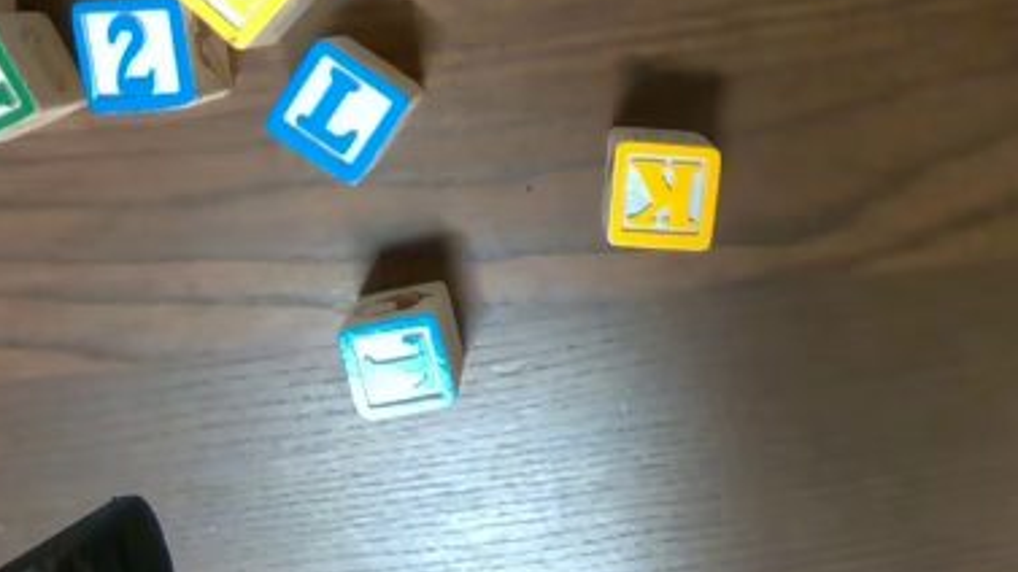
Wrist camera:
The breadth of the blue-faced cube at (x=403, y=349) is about 3 cm.
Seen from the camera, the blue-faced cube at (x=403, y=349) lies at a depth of 26 cm.
